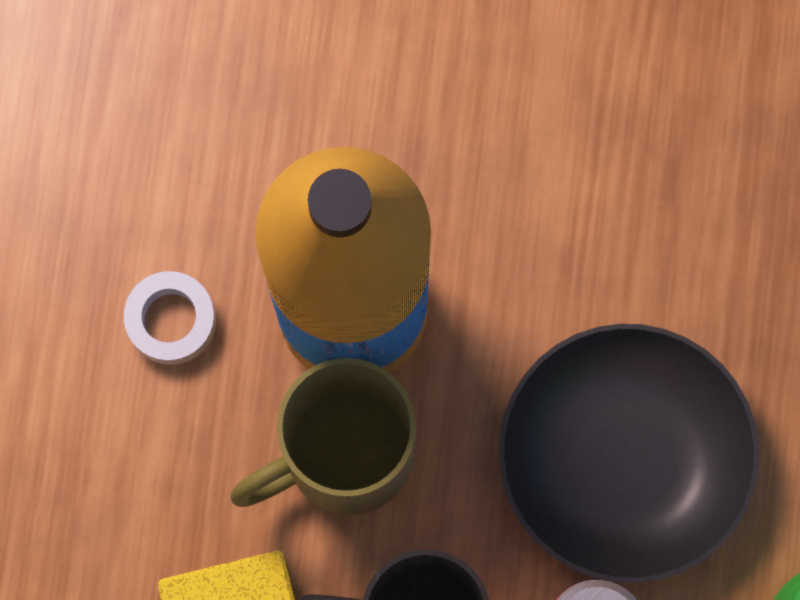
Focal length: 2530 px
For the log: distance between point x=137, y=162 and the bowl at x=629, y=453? 0.34 m.
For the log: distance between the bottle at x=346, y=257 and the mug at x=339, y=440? 0.28 m.
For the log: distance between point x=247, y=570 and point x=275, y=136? 0.26 m.
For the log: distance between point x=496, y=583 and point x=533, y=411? 0.10 m.
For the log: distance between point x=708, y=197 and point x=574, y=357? 0.13 m.
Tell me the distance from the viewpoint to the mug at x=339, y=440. 1.48 m.
